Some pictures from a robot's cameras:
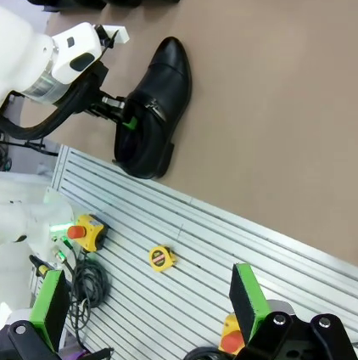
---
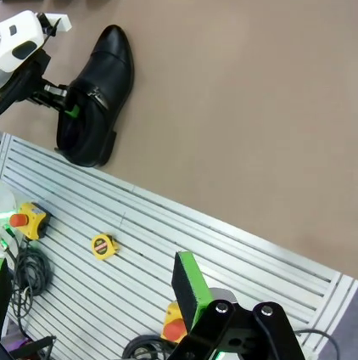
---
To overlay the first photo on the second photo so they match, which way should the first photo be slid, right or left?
left
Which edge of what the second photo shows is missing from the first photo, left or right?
right
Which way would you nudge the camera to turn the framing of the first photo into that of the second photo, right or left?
right
